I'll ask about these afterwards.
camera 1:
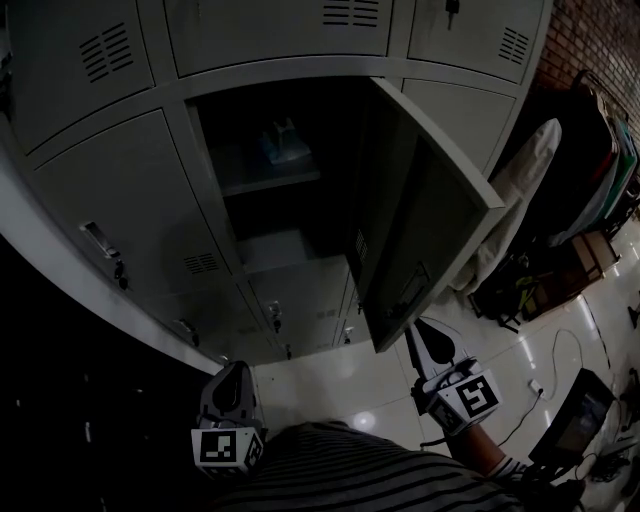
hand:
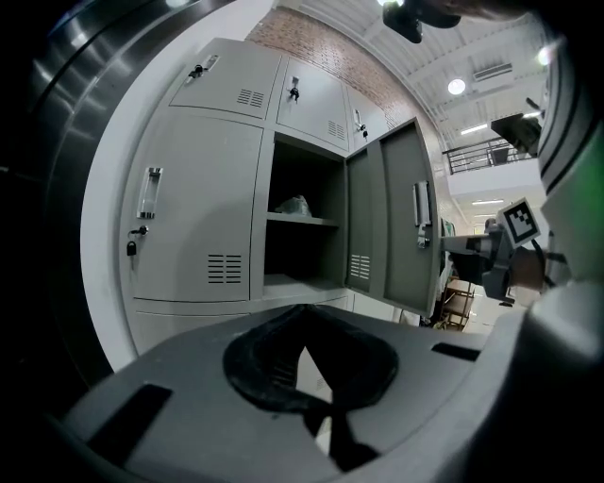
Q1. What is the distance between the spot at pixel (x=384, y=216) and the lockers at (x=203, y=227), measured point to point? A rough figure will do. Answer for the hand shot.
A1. Best guess: 40 cm.

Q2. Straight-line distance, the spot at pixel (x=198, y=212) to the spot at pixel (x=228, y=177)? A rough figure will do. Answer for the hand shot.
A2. Around 10 cm, point to point.

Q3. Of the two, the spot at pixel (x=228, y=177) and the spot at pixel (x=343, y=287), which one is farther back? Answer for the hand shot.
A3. The spot at pixel (x=343, y=287) lies farther out.

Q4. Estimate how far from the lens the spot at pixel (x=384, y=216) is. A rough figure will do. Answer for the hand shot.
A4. About 32 cm.

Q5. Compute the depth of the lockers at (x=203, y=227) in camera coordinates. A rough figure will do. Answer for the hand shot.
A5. Roughly 25 cm from the viewpoint.

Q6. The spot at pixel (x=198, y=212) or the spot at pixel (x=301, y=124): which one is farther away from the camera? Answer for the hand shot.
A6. The spot at pixel (x=301, y=124), it's more distant.

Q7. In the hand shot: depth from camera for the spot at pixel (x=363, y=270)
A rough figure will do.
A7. The spot at pixel (x=363, y=270) sits about 38 cm away.

